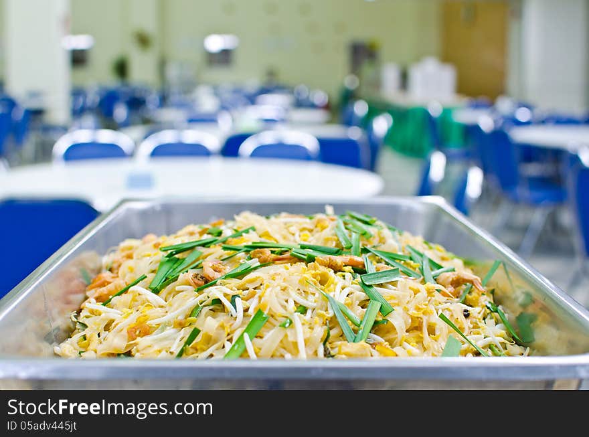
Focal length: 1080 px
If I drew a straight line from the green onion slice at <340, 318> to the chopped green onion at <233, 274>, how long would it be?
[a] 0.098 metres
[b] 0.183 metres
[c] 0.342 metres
[a]
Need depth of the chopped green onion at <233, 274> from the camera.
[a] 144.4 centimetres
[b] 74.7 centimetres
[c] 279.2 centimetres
[b]
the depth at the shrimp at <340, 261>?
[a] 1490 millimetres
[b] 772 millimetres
[b]
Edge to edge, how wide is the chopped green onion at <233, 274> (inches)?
0.2 inches
